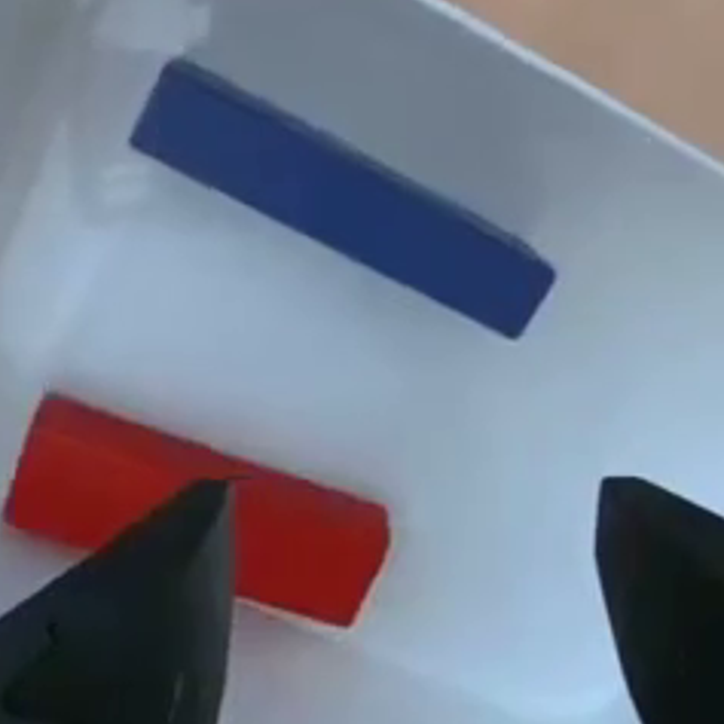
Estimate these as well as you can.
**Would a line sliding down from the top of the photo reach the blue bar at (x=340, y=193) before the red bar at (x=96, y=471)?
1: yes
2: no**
1

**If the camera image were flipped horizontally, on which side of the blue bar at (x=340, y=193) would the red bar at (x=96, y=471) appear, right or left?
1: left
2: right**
2

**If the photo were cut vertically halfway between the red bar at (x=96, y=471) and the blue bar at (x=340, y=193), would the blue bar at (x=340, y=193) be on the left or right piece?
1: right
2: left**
1

